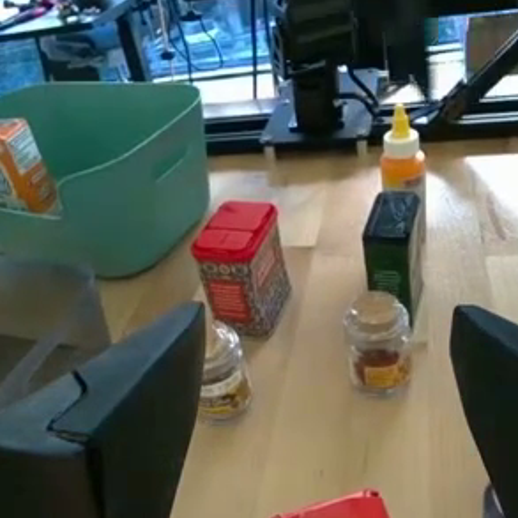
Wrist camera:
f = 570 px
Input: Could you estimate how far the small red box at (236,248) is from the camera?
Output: The camera sees the small red box at (236,248) at a depth of 38.6 centimeters.
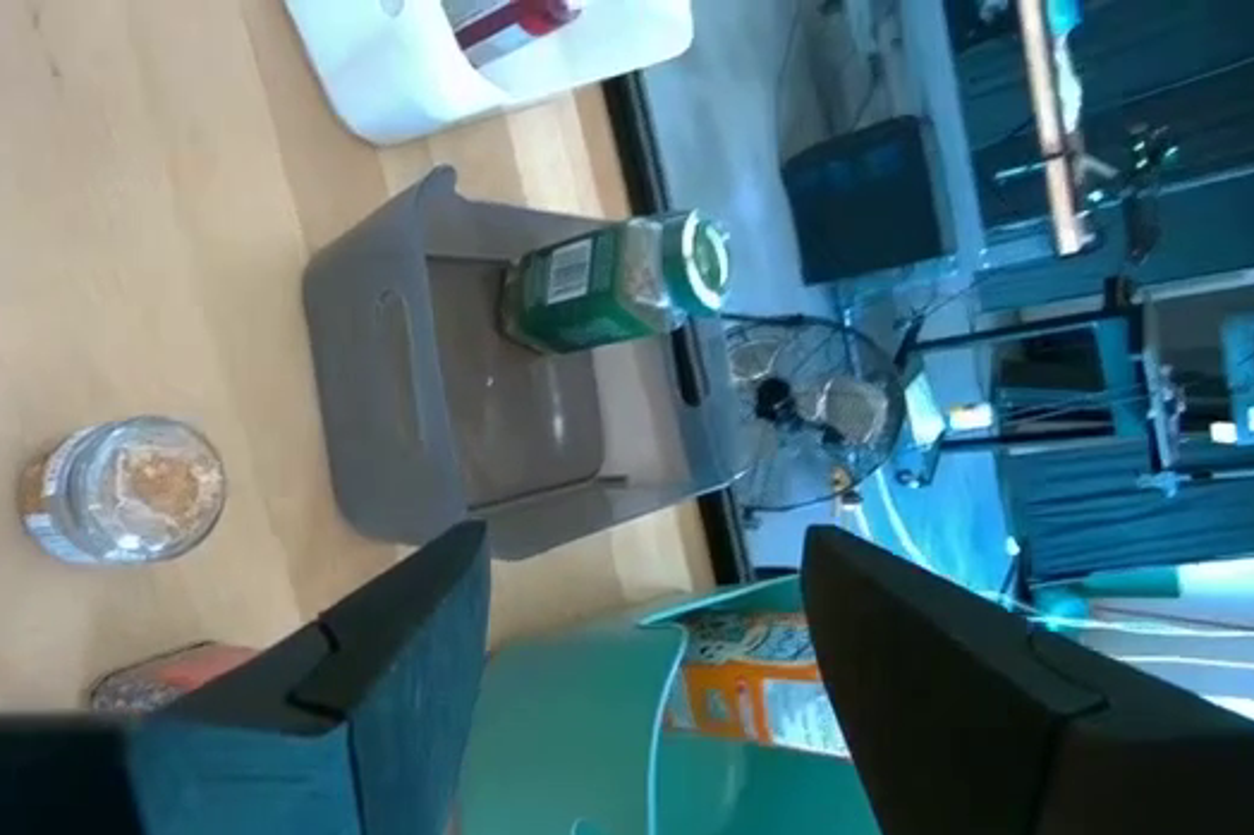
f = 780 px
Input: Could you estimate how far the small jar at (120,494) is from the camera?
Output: The camera sees the small jar at (120,494) at a depth of 19.9 centimeters.
